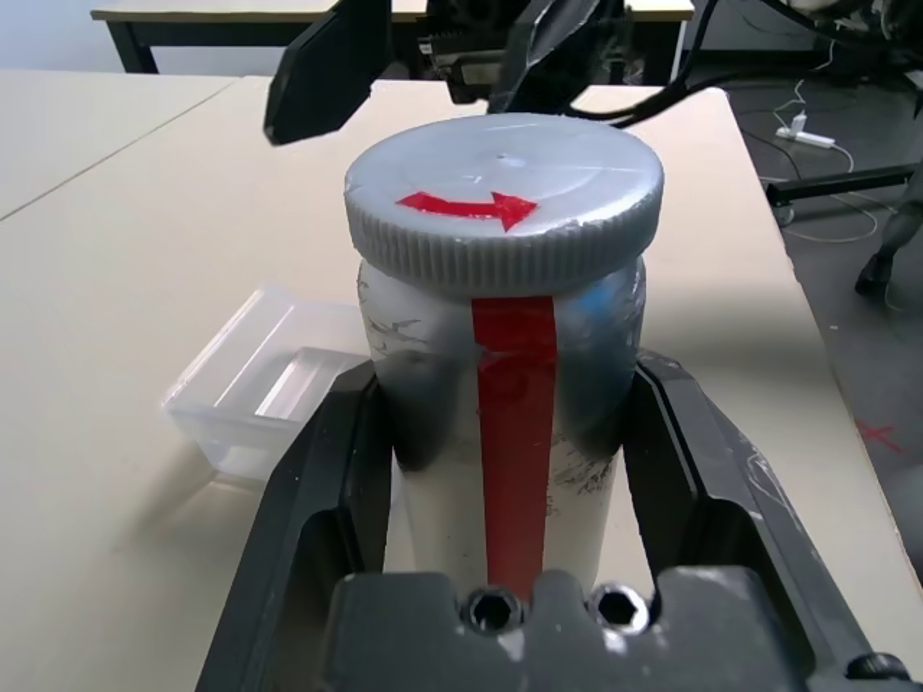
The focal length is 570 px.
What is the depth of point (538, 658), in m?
0.056
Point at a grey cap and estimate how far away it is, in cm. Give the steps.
Location: (511, 202)
Edge pixels: (347, 209), (661, 200)
Apparent span = √((661 - 347)² + (209 - 200)²) = 314 px
True span ≈ 4.6 cm
Depth = focal length × true span / apparent span = 570 × 4.6 / 314 = 8.4 cm
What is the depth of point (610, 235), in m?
0.078
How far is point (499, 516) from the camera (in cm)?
10.5
